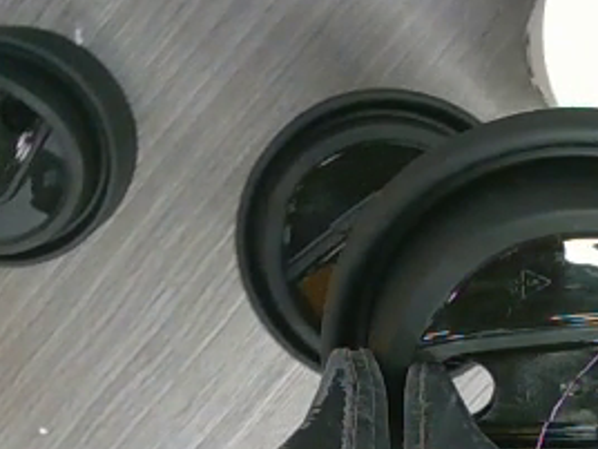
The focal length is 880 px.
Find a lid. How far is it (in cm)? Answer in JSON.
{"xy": [1, 126], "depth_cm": 31.1}
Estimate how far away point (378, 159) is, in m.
0.241
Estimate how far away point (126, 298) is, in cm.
36.8
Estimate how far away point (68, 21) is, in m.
0.346
